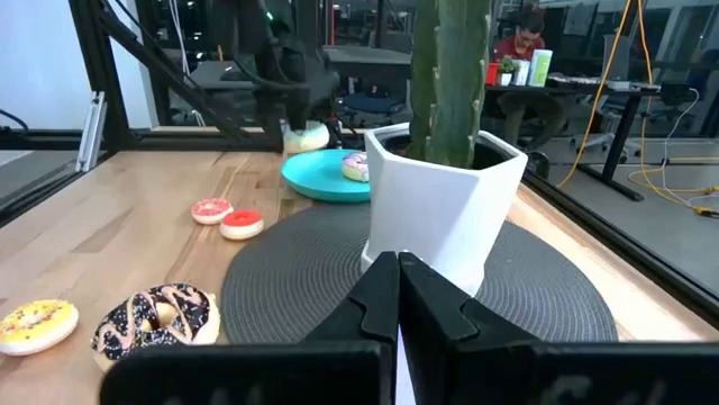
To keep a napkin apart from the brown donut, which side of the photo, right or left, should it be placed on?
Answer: Right.
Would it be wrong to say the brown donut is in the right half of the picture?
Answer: Yes.
